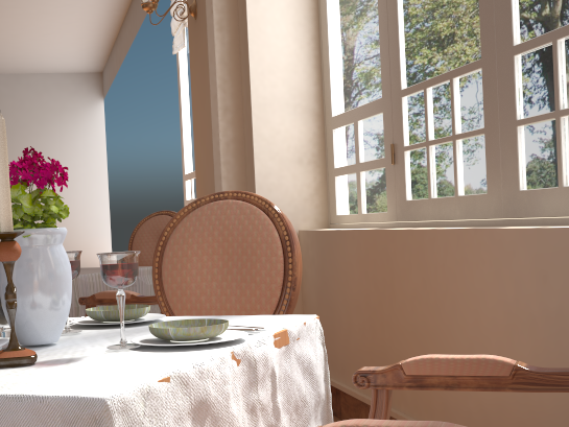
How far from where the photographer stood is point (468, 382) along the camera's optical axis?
144 cm

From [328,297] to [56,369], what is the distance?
2875mm

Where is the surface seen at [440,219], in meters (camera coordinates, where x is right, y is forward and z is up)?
(0.53, 3.21, -0.02)

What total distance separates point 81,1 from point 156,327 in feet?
39.6

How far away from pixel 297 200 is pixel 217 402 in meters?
3.21

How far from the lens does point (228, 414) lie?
1210 mm

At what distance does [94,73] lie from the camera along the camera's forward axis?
18.5 m

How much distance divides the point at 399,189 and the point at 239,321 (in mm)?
2027

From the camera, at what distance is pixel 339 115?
165 inches

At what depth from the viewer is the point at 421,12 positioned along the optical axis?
3.32 m

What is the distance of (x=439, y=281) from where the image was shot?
2.88m

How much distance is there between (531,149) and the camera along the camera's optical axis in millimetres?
2634

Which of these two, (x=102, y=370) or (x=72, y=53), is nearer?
(x=102, y=370)

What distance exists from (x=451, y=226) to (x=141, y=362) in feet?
6.90

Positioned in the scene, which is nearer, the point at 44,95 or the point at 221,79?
the point at 221,79

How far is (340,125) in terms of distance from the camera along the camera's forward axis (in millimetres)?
4181

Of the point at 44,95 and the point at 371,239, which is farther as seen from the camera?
the point at 44,95

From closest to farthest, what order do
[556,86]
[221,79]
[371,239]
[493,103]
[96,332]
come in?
1. [96,332]
2. [556,86]
3. [493,103]
4. [371,239]
5. [221,79]

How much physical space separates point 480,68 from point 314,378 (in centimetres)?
160

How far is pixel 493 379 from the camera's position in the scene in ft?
4.66

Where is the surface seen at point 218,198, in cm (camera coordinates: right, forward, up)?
(-17, 232, 4)

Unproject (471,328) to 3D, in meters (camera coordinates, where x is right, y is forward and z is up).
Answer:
(0.54, 2.68, -0.33)

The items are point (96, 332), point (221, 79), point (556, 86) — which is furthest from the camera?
point (221, 79)
